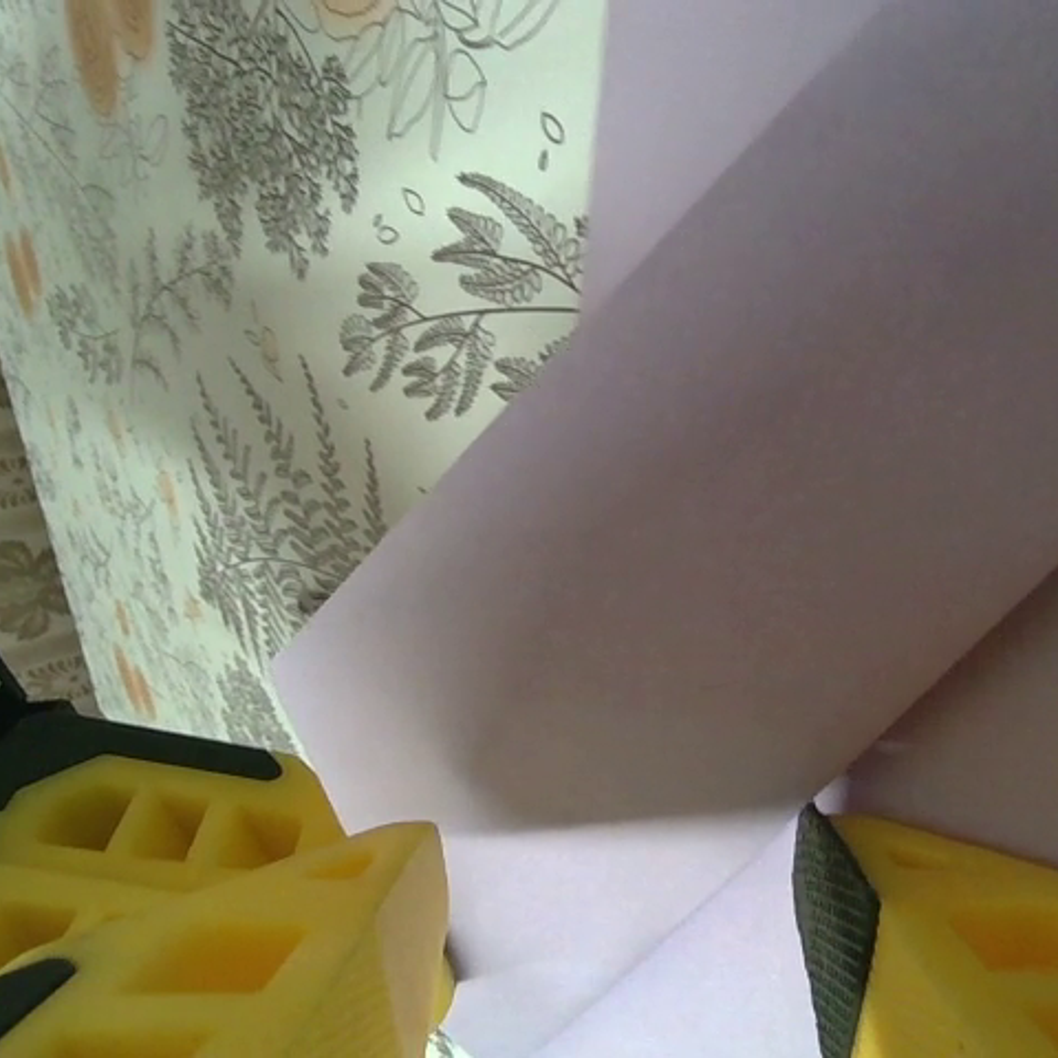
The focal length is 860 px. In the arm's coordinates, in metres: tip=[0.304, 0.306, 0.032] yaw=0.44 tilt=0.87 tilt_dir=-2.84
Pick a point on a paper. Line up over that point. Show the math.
Paper: at (1015, 243)
Spot straight below the gripper: (664, 834)
Gap right in the image ≈ 0.026 m
Gap up in the image ≈ 0.063 m
Image right, in the arm's axes = (cos(yaw), sin(yaw)) = (cos(0.44), sin(0.44)) = (0.905, 0.426)
Image up, in the arm's axes = (-sin(yaw), cos(yaw)) = (-0.426, 0.905)
Move = gap right × image right + gap up × image up = 0.026 × (0.905, 0.426) + 0.063 × (-0.426, 0.905) = (-0.003, 0.068) m
New position = tip + move = (0.304, 0.306) + (-0.003, 0.068) = (0.301, 0.374) m
Distance to move = √((-0.003)² + 0.068²) = 0.068 m
Already lined up (within 0.02 m)? 0.068 ≥ 0.02, so no
